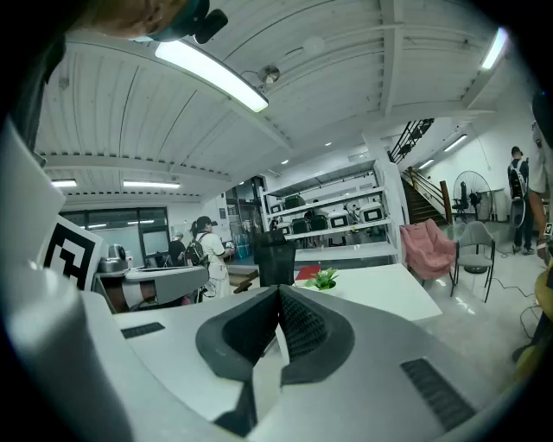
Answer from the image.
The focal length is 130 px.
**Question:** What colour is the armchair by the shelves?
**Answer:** Pink

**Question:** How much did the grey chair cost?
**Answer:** The photo can't show what the grey chair cost.

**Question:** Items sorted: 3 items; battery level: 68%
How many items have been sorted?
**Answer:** 3 items have been sorted.

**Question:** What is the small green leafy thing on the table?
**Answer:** It is a small plant.

**Question:** From where the camera sits, does the point at column 201, row 161 lie nearer than the plant at pixel column 325, row 279? (yes/no)
**Answer:** No.

